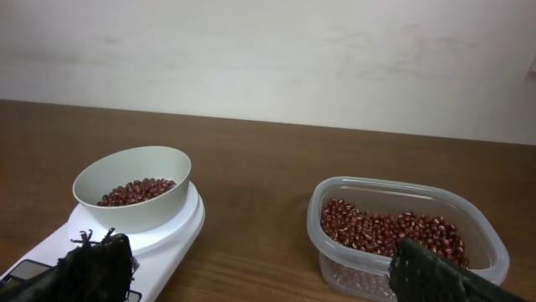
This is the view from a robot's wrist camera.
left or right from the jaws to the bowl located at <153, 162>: Left
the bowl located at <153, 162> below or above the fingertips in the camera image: Above
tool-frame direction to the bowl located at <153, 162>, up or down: Down
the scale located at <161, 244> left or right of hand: Left
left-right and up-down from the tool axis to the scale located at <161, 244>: 11 centimeters left, 13 centimeters down
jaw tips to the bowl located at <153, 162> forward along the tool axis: 24 centimeters
